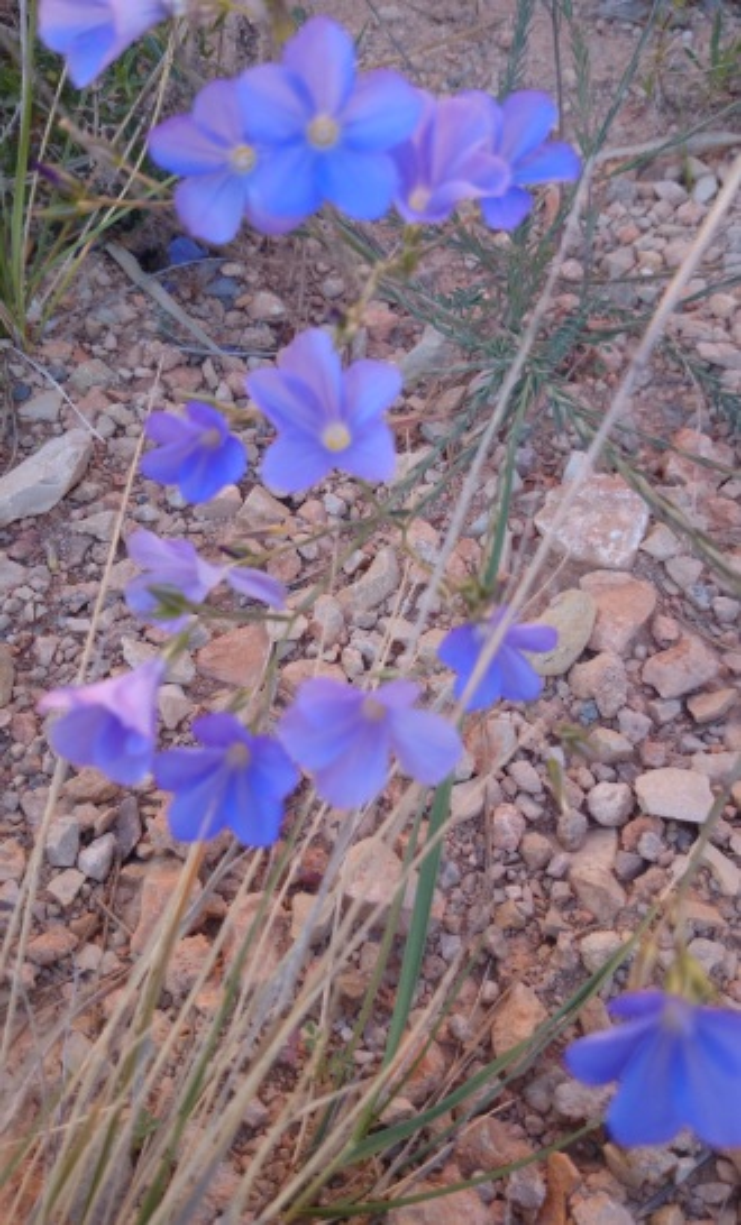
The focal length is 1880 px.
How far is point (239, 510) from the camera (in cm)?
48.2
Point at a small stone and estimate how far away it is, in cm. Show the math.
Location: (598, 523)
Endpoints: (537, 514), (645, 530)
Size in the image = √((645 - 537)² + (530 - 514)²) = 109 px
Real size ≈ 2.7 cm
Depth = focal length × real size / size in the image = 1880 × 2.7 / 109 = 46.6 cm
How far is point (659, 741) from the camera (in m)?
0.430
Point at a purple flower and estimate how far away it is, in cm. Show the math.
Location: (326, 126)
Endpoints: (310, 19), (337, 207)
Size in the image = √((337 - 310)² + (207 - 19)²) = 190 px
Real size ≈ 3.0 cm
Depth = focal length × real size / size in the image = 1880 × 3.0 / 190 = 29.7 cm
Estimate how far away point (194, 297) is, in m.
0.537
